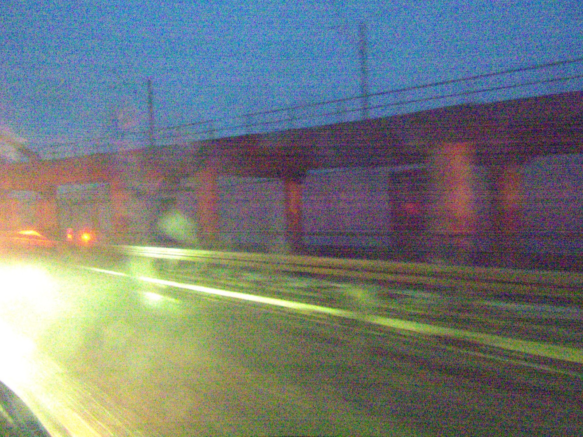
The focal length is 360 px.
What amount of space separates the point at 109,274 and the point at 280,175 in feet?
45.7

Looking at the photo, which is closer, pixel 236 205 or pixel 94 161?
pixel 94 161

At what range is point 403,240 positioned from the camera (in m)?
27.9

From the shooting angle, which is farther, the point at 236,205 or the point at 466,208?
the point at 236,205

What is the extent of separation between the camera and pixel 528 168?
22.0 m

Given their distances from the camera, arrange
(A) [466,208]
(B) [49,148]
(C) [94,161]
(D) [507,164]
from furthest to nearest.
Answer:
(B) [49,148]
(C) [94,161]
(D) [507,164]
(A) [466,208]

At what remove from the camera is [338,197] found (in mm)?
31870

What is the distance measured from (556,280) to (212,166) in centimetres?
1730

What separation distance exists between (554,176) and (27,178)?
38.2 m

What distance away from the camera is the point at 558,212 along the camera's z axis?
21.1 m

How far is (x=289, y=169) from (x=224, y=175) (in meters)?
4.22

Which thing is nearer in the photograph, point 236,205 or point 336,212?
point 336,212

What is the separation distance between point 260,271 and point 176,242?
44.5m

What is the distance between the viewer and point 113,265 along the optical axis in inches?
482

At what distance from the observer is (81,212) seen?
7732cm

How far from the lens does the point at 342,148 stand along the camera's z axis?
1655 cm

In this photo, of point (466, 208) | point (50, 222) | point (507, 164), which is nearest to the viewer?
point (466, 208)

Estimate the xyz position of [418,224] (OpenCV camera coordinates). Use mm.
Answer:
(9484, 438, 27105)

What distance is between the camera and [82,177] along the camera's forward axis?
28.2m

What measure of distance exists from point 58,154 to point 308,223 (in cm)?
2067

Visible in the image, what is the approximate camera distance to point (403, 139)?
48.8 feet

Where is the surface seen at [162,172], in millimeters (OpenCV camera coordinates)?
(-8426, -2944, 23941)

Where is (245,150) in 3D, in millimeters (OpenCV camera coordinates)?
(-2263, -3271, 18032)
